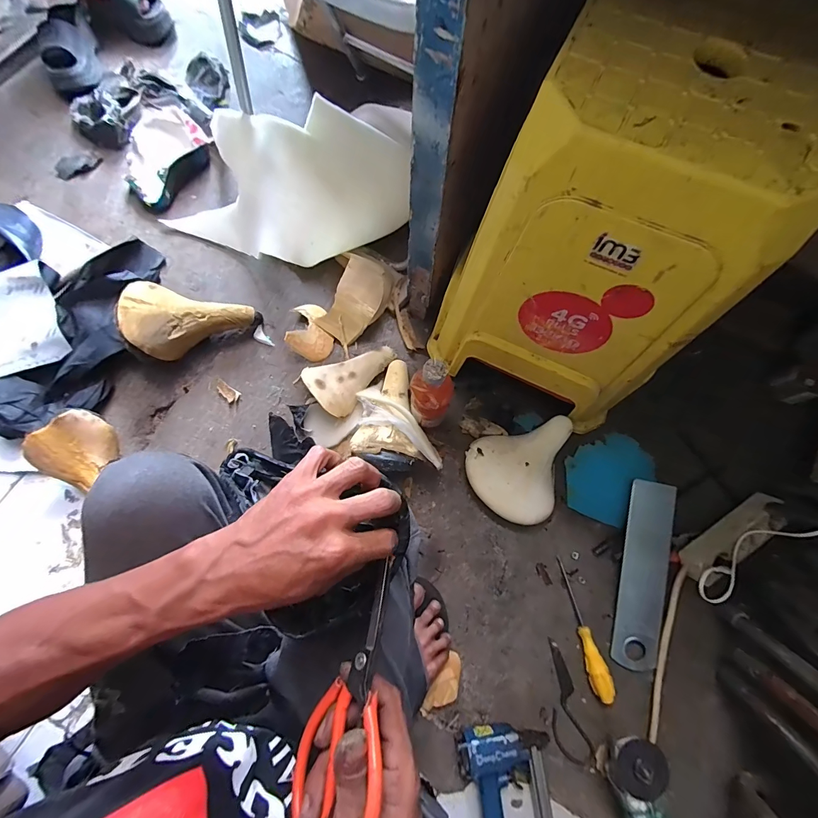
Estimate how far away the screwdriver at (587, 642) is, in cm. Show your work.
Edge pixels: (559, 557), (609, 706)
Actual size across the line of sight ≈ 26.3 cm
Size in the image = √((609 − 559)² + (706 − 557)²) = 157 px
Focal length ≈ 370 px
Distance = focal length × actual size ÷ size in the image = 370 × 26.3 ÷ 157 = 62.0 cm
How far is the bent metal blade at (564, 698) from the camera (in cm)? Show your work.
Edge pixels: (551, 638), (592, 758)
Actual size across the line of sight ≈ 20.9 cm
Size in the image = √((592 − 551)² + (758 − 638)²) = 127 px
Distance = focal length × actual size ÷ size in the image = 370 × 20.9 ÷ 127 = 60.9 cm
